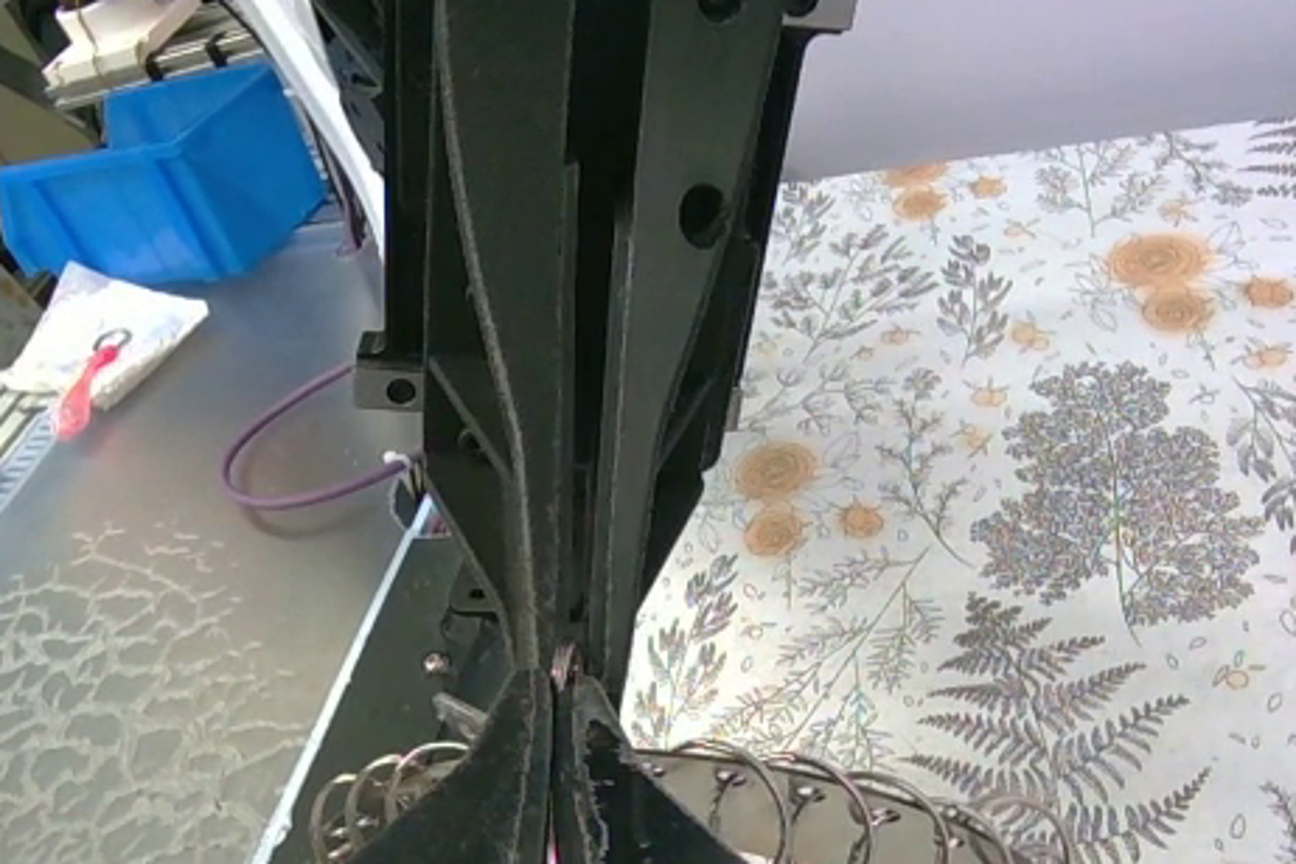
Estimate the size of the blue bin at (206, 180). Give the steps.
Real size ≈ 25.7 cm
Edges: (1, 219), (309, 155)
Size in pixels = √((309 − 1)² + (219 − 155)²) = 315 px
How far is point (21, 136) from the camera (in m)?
2.410
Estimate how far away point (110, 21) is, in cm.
102.3
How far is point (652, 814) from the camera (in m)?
0.093
